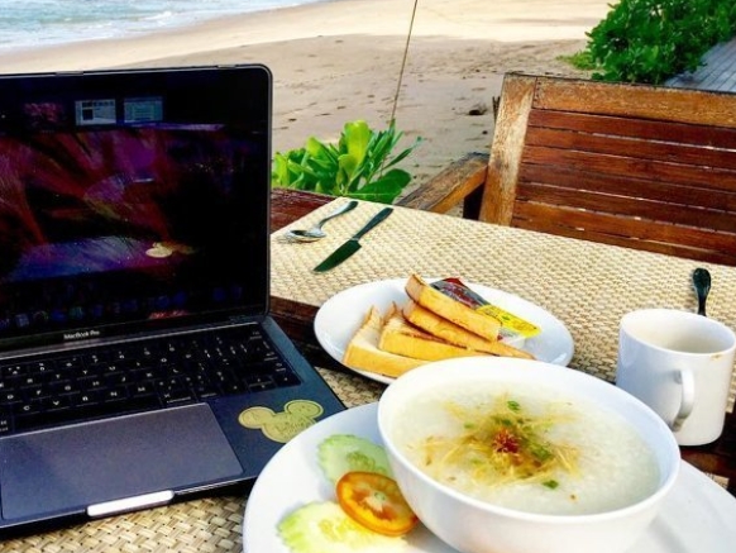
The photo places the surface at <240, 262> at a depth of 0.892 metres.
The camera is separated from the woven placemat at <519, 272> by 1.043 metres.
The distance between the lens and the laptop keyboard at <75, 386> is 0.797 metres.
